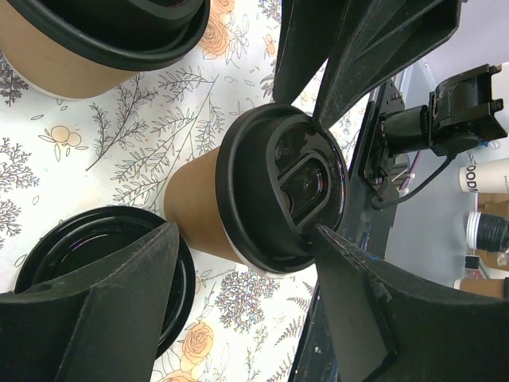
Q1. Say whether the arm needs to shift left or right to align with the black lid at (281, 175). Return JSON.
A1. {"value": "right"}

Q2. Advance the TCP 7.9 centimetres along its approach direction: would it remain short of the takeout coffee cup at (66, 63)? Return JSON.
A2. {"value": false}

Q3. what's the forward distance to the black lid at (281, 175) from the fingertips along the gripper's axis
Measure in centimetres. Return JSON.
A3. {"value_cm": 1.9}

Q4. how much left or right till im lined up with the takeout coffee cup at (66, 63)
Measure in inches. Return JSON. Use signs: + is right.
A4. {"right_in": -3.0}

